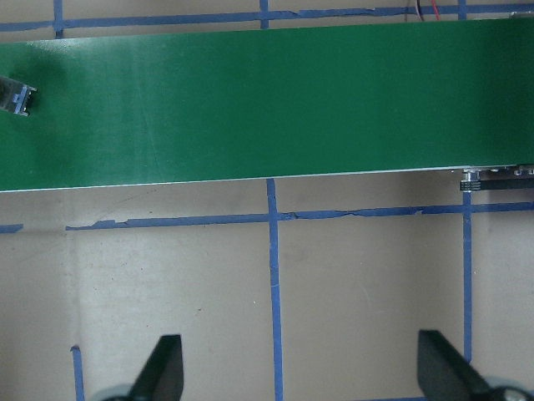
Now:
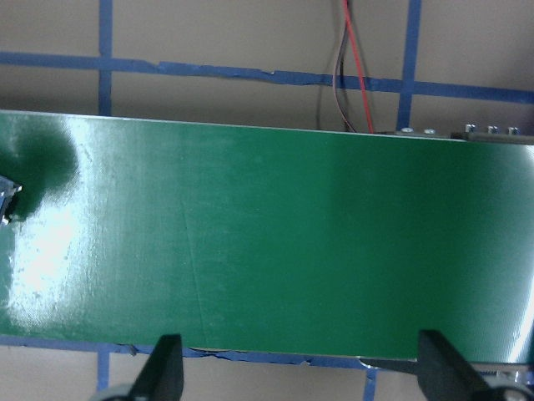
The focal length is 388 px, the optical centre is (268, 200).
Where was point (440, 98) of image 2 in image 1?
[484, 13]
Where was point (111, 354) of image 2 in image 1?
[279, 222]
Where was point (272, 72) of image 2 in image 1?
[373, 9]
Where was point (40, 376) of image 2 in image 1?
[227, 246]
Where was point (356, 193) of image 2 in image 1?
[452, 57]
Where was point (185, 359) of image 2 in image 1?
[331, 220]
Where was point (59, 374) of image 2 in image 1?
[241, 243]
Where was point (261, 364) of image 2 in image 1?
[386, 218]
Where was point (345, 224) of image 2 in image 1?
[447, 78]
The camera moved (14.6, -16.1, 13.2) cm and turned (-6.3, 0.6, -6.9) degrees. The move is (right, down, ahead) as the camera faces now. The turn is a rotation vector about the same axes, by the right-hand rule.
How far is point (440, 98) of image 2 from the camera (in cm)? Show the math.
In image 1: (484, 13)
Lens distortion: small
Without the rotation = (484, 13) rotated by (6.3, -0.6, 6.9) degrees = (516, -12)
Disparity in y = -12 - 98 = -110 px
Pixels from centre = -12 - 200 = -212 px
Depth = (focal length * move down - pixels from centre * move ahead) / disparity = (388 * (-16.1) - (-212) * 13.2) / (-110) = (-6246.8 - (-2798.4)) / (-110) = -3448.4 / (-110) = 31.3 cm
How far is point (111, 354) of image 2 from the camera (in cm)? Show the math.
In image 1: (279, 222)
Lens distortion: small
Without the rotation = (279, 222) rotated by (6.3, -0.6, 6.9) degrees = (275, 180)
Disparity in y = 180 - 354 = -174 px
Pixels from centre = 180 - 200 = -20 px
Depth = (focal length * move down - pixels from centre * move ahead) / disparity = (388 * (-16.1) - (-20) * 13.2) / (-174) = (-6246.8 - (-264)) / (-174) = -5982.8 / (-174) = 34.4 cm
